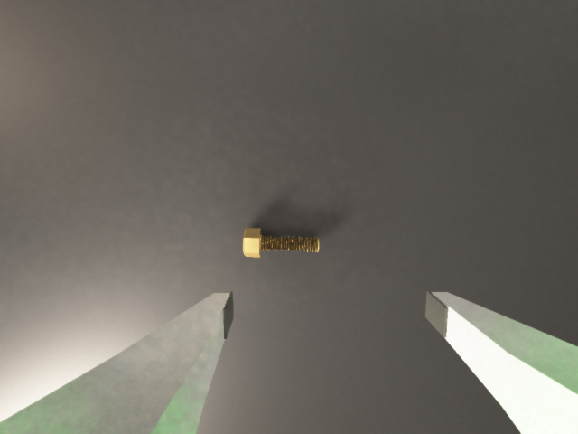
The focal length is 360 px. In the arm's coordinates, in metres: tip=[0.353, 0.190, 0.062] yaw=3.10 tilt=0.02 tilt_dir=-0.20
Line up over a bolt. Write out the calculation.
Bolt: pixel (265, 242)
Going straight down, the gripper lands at: (318, 263)
Error right in the picture ≈ -0.027 m
Error up in the picture ≈ 0.013 m
Picture right, in the arm's axes = (cos(yaw), sin(yaw)) = (cos(3.10), sin(3.10)) = (-0.999, 0.042)
Picture up, in the arm's axes = (-sin(yaw), cos(yaw)) = (-0.042, -0.999)
Move = error right × picture right + error up × picture up = -0.027 × (-0.999, 0.042) + 0.013 × (-0.042, -0.999) = (0.026, -0.014) m
New position = tip + move = (0.353, 0.190) + (0.026, -0.014) = (0.379, 0.176) m
Distance to move = √(0.026² + (-0.014)²) = 0.030 m
Lined up to begin with (within 0.02 m)? 0.030 ≥ 0.02, so no
